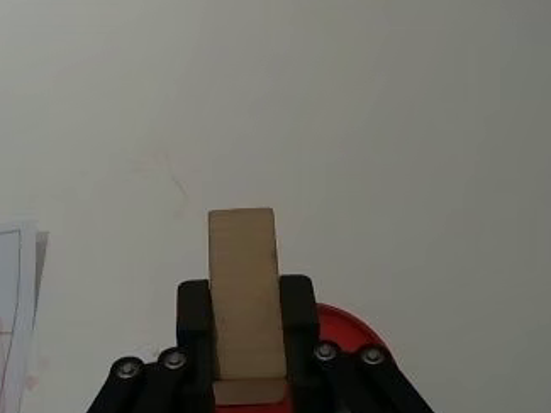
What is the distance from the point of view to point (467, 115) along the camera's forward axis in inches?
12.27

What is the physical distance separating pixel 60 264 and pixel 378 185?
13.7 cm

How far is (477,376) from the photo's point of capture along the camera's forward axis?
25.7 cm

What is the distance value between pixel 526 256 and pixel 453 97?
82mm

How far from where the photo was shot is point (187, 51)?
1.061 feet

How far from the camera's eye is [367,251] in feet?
0.91

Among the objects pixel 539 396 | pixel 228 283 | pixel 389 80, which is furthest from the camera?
pixel 389 80

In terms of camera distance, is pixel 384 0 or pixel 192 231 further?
pixel 384 0

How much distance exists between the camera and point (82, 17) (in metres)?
0.33

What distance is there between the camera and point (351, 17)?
1.114 ft

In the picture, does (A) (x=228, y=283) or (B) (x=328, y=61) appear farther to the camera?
(B) (x=328, y=61)

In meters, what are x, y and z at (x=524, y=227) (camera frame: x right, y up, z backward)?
(0.103, -0.008, -0.286)

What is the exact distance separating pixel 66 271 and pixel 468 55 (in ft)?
0.71

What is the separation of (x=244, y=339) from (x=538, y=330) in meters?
0.15

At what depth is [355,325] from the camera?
251 millimetres

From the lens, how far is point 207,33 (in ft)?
1.08

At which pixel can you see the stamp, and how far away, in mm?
[246, 300], 167 mm

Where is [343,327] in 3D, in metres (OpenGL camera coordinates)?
(0.024, -0.044, -0.252)
